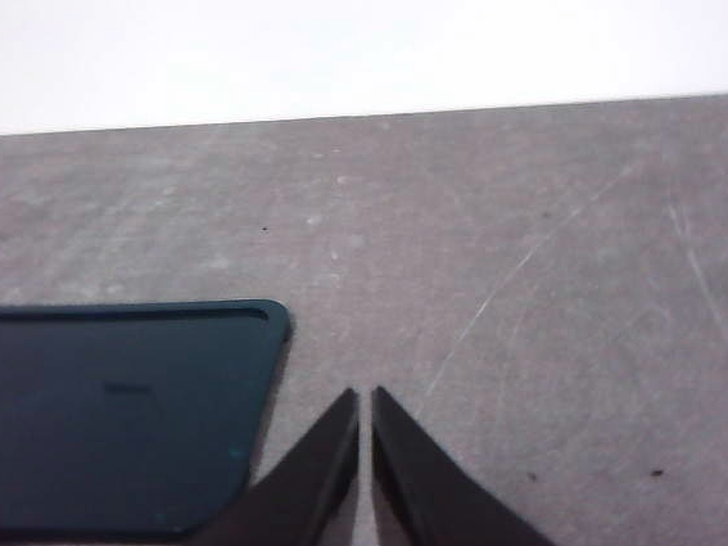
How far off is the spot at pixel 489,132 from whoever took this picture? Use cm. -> about 62.8 centimeters
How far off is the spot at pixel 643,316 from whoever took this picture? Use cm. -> about 34.5 centimeters
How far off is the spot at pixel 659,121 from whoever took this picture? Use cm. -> about 61.8 centimeters
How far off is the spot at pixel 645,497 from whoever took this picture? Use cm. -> about 24.5 centimeters
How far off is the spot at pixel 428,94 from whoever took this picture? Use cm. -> about 69.7 centimeters
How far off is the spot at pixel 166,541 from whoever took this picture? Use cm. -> about 24.4 centimeters
